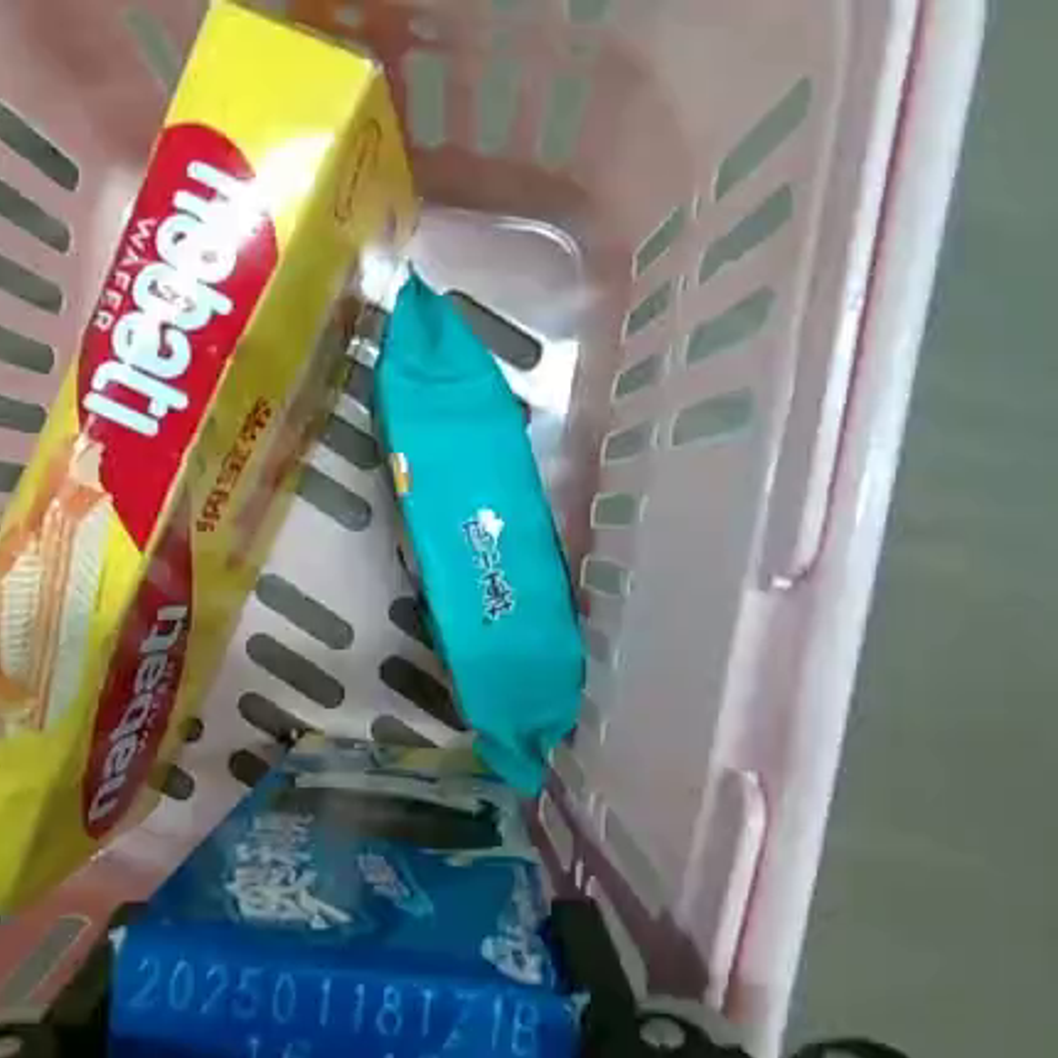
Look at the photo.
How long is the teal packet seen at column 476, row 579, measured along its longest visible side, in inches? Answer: 5.2 in.
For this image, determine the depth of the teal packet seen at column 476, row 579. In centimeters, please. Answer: 24.2 cm.
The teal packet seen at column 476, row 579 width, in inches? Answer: 1.5 in.
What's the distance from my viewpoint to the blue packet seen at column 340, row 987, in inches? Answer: 4.5 in.
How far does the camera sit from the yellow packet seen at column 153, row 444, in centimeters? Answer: 19.2 cm.
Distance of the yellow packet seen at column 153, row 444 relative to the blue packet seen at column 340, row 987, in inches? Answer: 4.7 in.
